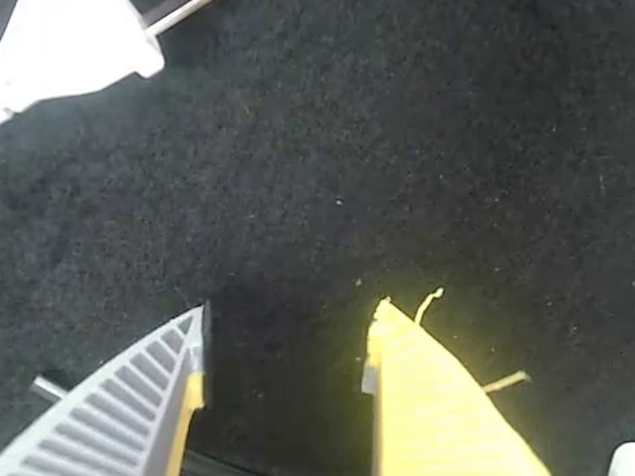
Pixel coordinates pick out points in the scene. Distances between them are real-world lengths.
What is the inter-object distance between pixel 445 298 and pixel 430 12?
0.201ft

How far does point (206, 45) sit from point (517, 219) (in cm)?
7.8

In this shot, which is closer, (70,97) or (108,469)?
(108,469)

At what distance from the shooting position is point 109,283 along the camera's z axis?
0.120 metres

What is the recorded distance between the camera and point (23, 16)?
0.098 meters

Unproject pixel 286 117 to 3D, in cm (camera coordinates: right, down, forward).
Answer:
(-0.6, -2.5, 12.5)

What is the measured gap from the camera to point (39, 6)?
97mm

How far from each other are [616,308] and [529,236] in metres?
0.030

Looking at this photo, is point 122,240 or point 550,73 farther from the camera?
point 550,73

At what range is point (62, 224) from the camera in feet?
0.382

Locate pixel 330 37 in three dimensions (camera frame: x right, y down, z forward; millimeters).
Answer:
(3, -41, 126)

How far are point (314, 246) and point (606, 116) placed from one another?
0.073 meters

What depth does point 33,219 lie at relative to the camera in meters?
0.115

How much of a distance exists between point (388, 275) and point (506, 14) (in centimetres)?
6.1

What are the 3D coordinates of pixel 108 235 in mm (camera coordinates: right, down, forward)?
(-41, -1, 119)

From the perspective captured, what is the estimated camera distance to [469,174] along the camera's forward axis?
138 millimetres

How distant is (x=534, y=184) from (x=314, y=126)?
0.052 meters

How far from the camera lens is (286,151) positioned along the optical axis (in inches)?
4.98

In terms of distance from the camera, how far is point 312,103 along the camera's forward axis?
0.126 metres

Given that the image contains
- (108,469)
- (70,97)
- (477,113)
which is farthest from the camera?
(477,113)

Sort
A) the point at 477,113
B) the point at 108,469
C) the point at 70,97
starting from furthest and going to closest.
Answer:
the point at 477,113
the point at 70,97
the point at 108,469

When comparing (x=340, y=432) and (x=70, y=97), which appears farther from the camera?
(x=340, y=432)

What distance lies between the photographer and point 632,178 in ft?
0.487
